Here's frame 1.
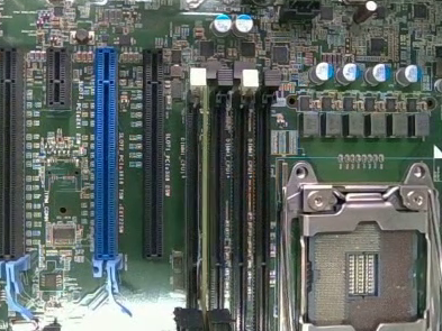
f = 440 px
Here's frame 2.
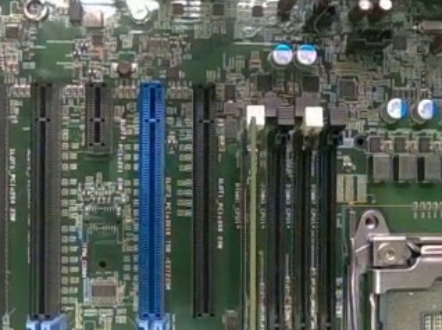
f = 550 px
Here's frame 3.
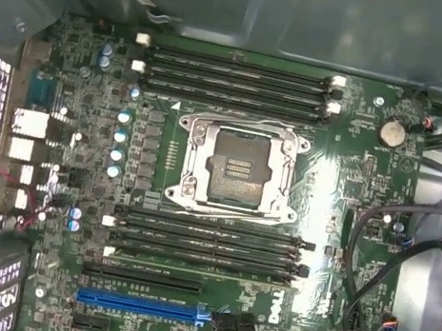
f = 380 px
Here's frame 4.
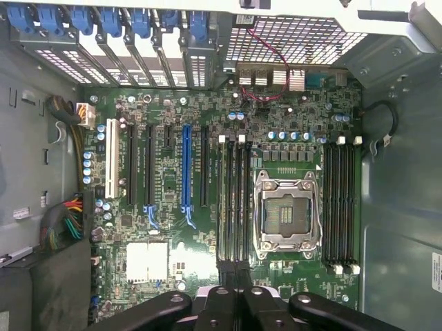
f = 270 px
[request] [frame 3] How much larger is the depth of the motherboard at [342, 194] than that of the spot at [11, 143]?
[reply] Just about 42 millimetres.
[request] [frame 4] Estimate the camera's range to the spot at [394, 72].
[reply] Estimated at 231 millimetres.
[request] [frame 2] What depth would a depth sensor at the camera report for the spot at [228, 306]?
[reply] I'd estimate 215 millimetres.
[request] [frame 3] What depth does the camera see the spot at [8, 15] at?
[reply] The depth is 209 millimetres.
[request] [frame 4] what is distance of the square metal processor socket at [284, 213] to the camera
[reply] It's roughly 317 millimetres from the lens.
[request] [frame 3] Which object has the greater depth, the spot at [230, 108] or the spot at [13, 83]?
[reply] The spot at [230, 108] is further.
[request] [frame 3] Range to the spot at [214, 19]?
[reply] 265 millimetres.
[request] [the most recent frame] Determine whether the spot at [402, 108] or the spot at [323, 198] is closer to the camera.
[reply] The closer one is the spot at [402, 108].
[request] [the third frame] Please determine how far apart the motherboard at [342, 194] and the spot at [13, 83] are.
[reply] Just about 252 millimetres.
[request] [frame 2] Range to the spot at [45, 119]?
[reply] Its depth is about 211 millimetres.
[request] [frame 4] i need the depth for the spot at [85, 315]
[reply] I'd say 274 millimetres.
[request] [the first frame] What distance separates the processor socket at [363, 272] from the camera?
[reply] The depth is 209 millimetres.
